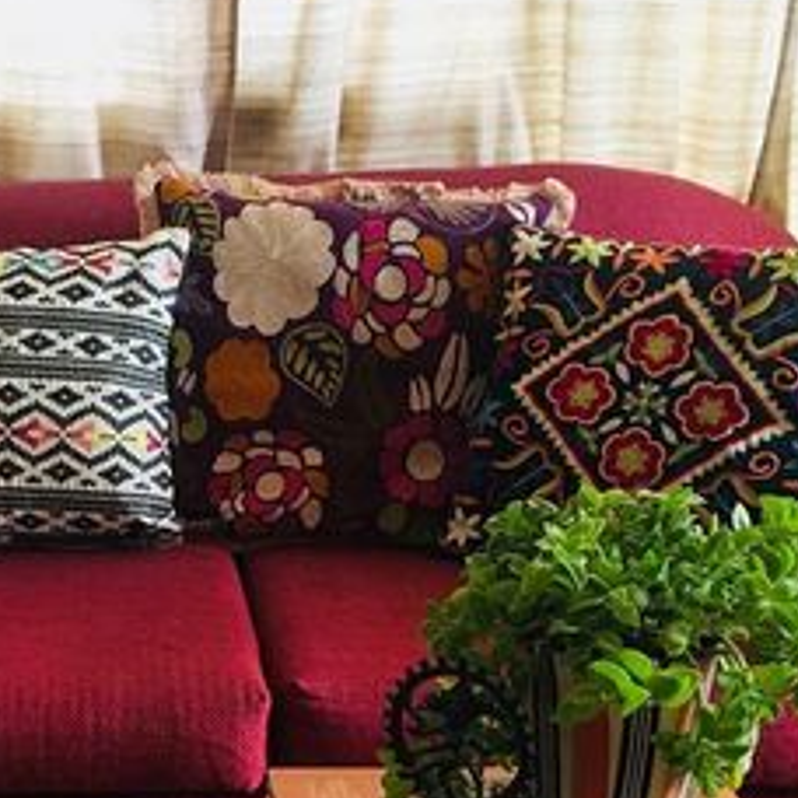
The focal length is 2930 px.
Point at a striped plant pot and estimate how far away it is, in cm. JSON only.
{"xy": [600, 768], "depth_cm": 225.9}
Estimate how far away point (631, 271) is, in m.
3.065
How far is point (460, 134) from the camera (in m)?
3.579
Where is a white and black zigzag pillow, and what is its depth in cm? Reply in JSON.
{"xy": [26, 393], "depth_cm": 313.7}
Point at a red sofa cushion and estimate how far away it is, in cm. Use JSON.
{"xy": [383, 635], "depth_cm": 295.7}
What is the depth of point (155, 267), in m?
3.180
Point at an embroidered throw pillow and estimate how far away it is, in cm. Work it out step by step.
Pixel: (337, 355)
Endpoints: (236, 533), (428, 187)
Apparent size = √((428 − 236)² + (533 − 187)²) = 396 px
Real size ≈ 43.4 cm
Distance from the camera = focal length × real size ÷ apparent size = 2930 × 43.4 ÷ 396 = 321.1 cm
